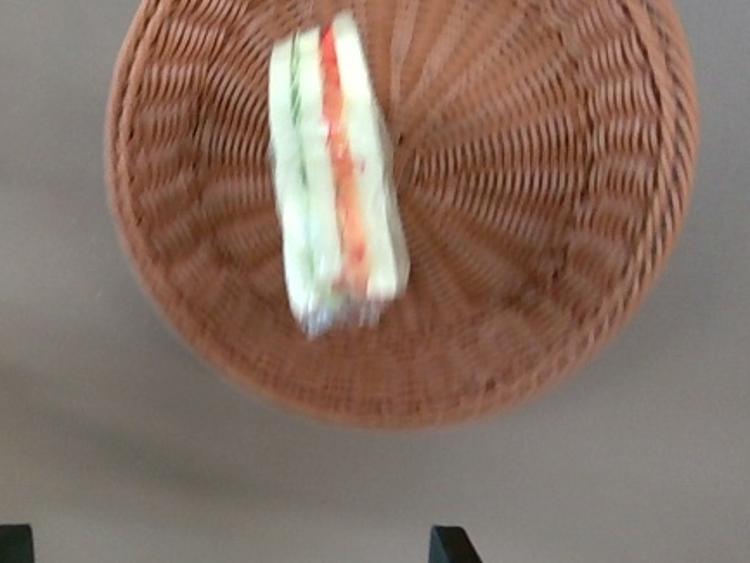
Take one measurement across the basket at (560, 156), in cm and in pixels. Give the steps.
Physical span ~ 29.0 cm
Edge pixels: (108, 161), (691, 161)
Apparent span = 691 - 108 = 583 px
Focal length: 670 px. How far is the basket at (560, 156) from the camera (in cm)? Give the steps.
Distance = focal length * physical span / apparent span = 670 * 29.0 / 583 = 33.3 cm
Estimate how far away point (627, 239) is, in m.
0.343
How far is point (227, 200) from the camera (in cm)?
40.4
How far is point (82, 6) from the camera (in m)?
0.381
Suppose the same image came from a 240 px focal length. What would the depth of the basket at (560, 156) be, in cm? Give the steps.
Distance = focal length * physical span / apparent span = 240 * 29.0 / 583 = 11.9 cm
